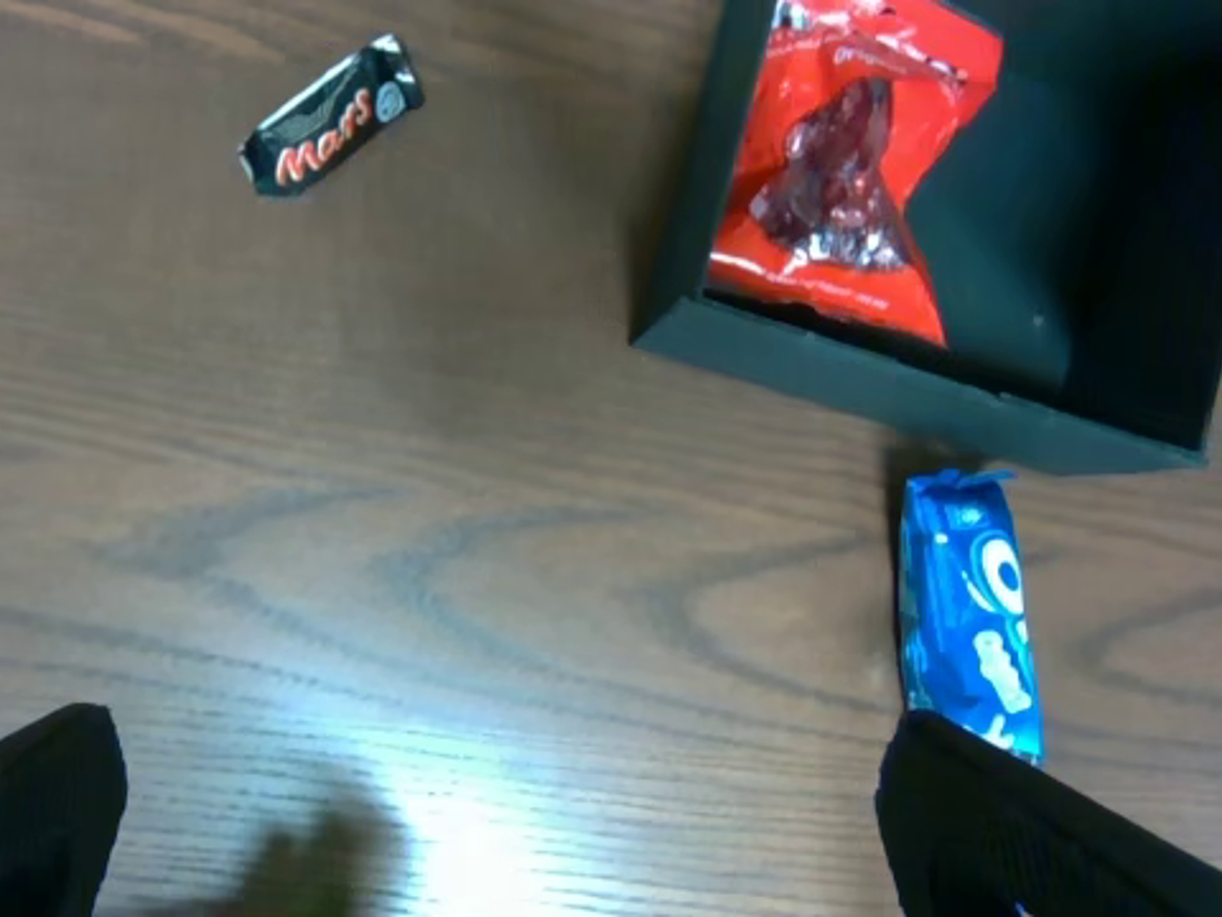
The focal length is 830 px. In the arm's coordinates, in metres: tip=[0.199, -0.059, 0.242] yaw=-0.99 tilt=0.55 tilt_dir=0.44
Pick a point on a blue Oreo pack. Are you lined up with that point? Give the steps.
Blue Oreo pack: at (966, 640)
Going straight down, the gripper lands at: (436, 594)
Error right in the picture ≈ 0.207 m
Error up in the picture ≈ -0.014 m
Picture right, in the arm's axes = (cos(yaw), sin(yaw)) = (cos(-0.99), sin(-0.99)) = (0.549, -0.836)
Picture up, in the arm's axes = (-sin(yaw), cos(yaw)) = (0.836, 0.549)
Move = error right * picture right + error up * picture up = 0.207 * (0.549, -0.836) + (-0.014) * (0.836, 0.549) = (0.102, -0.181) m
Target = tip + move = (0.199, -0.059) + (0.102, -0.181) = (0.301, -0.240) m
Length of the move = sqrt(0.102^2 + (-0.181)^2) = 0.208 m
Lined up (within 0.02 m)? 0.208 >= 0.02, so no
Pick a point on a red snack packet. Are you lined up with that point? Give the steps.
Red snack packet: at (877, 85)
Going straight down, the gripper lands at: (436, 594)
Error right in the picture ≈ 0.172 m
Error up in the picture ≈ 0.207 m
Picture right, in the arm's axes = (cos(yaw), sin(yaw)) = (cos(-0.99), sin(-0.99)) = (0.549, -0.836)
Picture up, in the arm's axes = (-sin(yaw), cos(yaw)) = (0.836, 0.549)
Move = error right * picture right + error up * picture up = 0.172 * (0.549, -0.836) + 0.207 * (0.836, 0.549) = (0.267, -0.030) m
Target = tip + move = (0.199, -0.059) + (0.267, -0.030) = (0.466, -0.089) m
Length of the move = sqrt(0.267^2 + (-0.030)^2) = 0.269 m
Lined up (within 0.02 m)? 0.269 >= 0.02, so no
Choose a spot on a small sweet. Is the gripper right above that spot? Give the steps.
Small sweet: at (362, 98)
Going straight down, the gripper lands at: (436, 594)
Error right in the picture ≈ -0.034 m
Error up in the picture ≈ 0.201 m
Picture right, in the arm's axes = (cos(yaw), sin(yaw)) = (cos(-0.99), sin(-0.99)) = (0.549, -0.836)
Picture up, in the arm's axes = (-sin(yaw), cos(yaw)) = (0.836, 0.549)
Move = error right * picture right + error up * picture up = -0.034 * (0.549, -0.836) + 0.201 * (0.836, 0.549) = (0.149, 0.139) m
Target = tip + move = (0.199, -0.059) + (0.149, 0.139) = (0.348, 0.080) m
Length of the move = sqrt(0.149^2 + 0.139^2) = 0.204 m
Lined up (within 0.02 m)? 0.204 >= 0.02, so no
